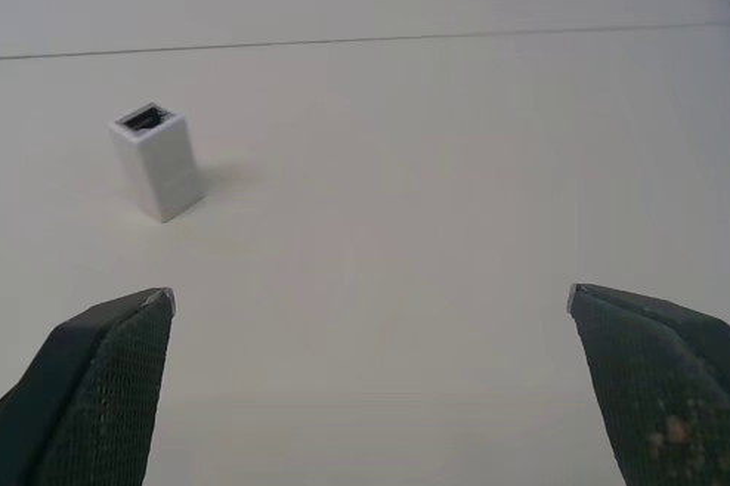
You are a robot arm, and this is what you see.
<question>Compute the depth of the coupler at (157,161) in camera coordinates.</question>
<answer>18.8 cm</answer>
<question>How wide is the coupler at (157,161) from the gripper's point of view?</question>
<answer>2.3 cm</answer>
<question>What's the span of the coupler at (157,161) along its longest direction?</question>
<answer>3.6 cm</answer>
